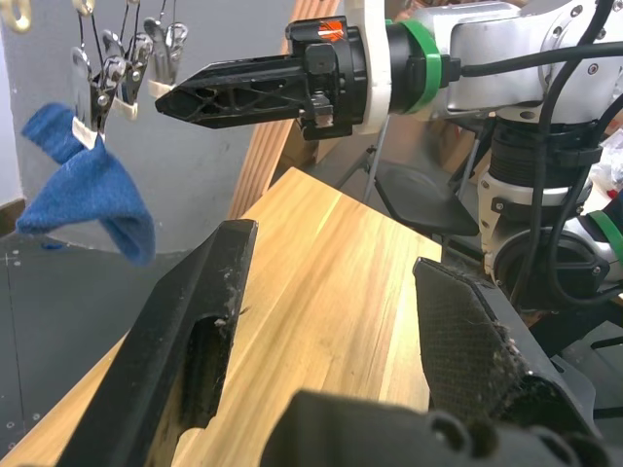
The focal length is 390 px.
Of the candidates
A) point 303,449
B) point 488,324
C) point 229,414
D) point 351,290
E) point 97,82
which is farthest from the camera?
point 351,290

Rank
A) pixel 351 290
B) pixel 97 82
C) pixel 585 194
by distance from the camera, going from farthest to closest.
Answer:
pixel 351 290 → pixel 585 194 → pixel 97 82

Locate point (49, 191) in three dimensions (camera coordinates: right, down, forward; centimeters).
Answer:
(-12.9, -2.1, 18.5)

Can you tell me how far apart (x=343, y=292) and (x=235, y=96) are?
1.167ft

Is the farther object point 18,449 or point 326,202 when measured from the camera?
point 326,202

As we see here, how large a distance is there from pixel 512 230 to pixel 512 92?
92 mm

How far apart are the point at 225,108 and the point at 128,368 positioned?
15.4 centimetres

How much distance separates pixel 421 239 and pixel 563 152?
41.7cm

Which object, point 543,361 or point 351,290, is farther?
point 351,290

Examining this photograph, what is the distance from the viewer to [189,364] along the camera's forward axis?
0.201 ft

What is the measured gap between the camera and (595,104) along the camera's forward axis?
205 millimetres

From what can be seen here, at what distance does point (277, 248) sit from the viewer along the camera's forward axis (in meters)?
0.535

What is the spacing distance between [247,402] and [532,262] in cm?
27.2

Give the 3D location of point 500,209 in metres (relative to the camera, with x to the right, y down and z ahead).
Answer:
(0.124, -0.016, 0.253)

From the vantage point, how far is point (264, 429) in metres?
0.345

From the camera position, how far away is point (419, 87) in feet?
0.629

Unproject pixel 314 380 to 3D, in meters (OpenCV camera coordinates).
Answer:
(0.002, 0.151, 0.395)

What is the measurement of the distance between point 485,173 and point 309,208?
374 millimetres

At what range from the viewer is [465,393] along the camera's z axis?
0.237 ft

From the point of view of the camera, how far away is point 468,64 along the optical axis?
0.193 m

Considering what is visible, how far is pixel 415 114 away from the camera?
0.701 feet

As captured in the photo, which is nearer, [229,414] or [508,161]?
[508,161]

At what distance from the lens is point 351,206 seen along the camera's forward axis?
0.647m
